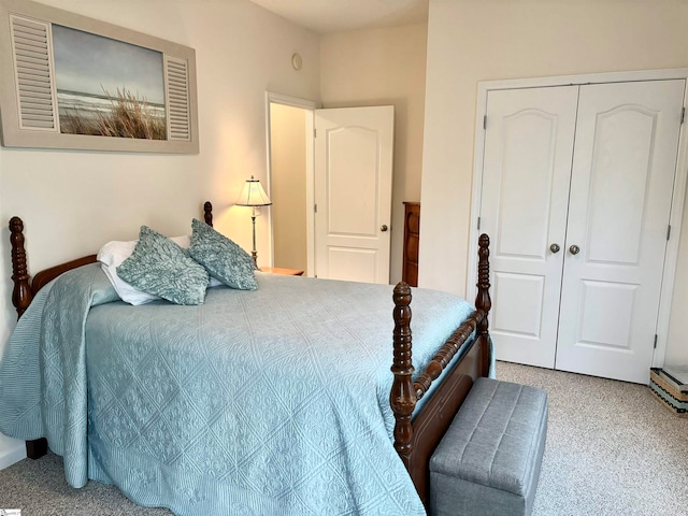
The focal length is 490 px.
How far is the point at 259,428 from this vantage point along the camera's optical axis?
6.08 ft

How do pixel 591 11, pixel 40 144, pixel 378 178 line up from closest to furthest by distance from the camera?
1. pixel 40 144
2. pixel 591 11
3. pixel 378 178

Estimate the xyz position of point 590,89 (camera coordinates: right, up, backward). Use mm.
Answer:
(1657, 1130, -3316)

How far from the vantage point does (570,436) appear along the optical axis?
9.14 ft

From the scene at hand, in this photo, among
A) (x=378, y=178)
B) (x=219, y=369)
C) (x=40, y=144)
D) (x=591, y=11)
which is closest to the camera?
(x=219, y=369)

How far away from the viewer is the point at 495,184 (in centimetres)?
368

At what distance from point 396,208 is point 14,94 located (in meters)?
3.24

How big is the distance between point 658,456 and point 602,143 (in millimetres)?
1973

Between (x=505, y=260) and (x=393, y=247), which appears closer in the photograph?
(x=505, y=260)

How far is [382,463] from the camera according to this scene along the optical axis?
1626 mm

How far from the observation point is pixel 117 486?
227cm

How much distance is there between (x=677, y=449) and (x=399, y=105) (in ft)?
11.2

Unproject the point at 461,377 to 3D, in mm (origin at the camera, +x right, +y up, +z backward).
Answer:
(552, -562, -2316)

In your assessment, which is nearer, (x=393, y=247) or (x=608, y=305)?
(x=608, y=305)

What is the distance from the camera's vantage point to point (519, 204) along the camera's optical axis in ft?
11.9

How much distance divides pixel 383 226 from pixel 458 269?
3.56 ft

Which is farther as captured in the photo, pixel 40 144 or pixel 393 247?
pixel 393 247

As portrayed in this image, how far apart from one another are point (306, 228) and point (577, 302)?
2.71 meters

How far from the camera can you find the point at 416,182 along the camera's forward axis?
15.5ft

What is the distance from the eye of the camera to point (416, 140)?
15.2 feet

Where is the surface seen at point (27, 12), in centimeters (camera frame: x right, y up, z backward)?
(-153, 118, -238)

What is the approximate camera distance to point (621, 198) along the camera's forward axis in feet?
11.0

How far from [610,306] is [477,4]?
2.34 meters
